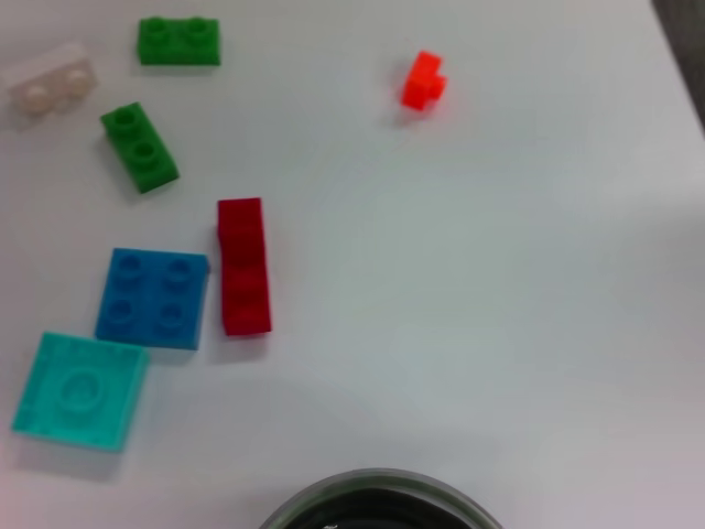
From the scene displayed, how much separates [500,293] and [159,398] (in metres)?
0.121

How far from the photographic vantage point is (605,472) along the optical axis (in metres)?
0.214

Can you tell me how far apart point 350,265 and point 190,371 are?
66 millimetres

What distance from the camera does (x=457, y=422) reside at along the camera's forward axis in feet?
0.716

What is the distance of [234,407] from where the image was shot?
0.712 feet

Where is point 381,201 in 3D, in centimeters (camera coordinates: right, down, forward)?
(1.4, -2.6, 25.1)

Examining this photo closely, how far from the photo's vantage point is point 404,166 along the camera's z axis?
0.847ft

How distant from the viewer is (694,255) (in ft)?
0.814

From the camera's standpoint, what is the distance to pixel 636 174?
0.858 ft

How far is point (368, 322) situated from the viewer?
231 mm

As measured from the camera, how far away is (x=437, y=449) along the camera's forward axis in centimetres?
21.5

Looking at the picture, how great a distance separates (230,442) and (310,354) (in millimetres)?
38

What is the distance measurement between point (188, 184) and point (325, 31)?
0.301ft

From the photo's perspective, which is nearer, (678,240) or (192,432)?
(192,432)

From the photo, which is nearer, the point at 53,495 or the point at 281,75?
the point at 53,495

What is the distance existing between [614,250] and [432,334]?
0.076 meters

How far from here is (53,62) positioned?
259 millimetres

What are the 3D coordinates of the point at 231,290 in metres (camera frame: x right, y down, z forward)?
(-0.038, 0.007, 0.223)

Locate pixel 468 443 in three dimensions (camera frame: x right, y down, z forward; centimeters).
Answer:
(3.9, 5.6, 21.6)

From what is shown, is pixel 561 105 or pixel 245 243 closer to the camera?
pixel 245 243

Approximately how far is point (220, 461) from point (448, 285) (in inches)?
3.82
